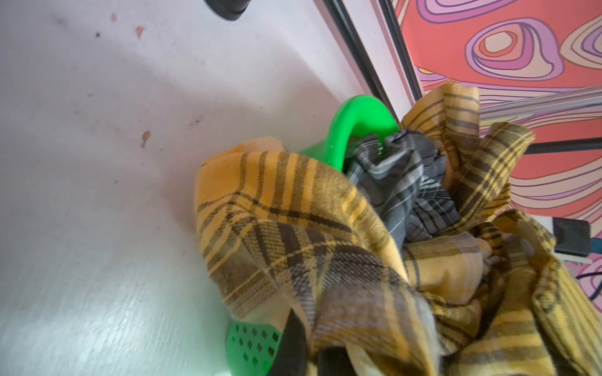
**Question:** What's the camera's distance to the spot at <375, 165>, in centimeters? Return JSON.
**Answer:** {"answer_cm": 14.3}

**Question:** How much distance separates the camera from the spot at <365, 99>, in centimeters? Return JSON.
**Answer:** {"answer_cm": 15.8}

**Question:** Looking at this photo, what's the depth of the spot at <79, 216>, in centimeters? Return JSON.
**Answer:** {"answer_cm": 11.0}

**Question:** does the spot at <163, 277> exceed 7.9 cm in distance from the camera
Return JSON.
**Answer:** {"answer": true}

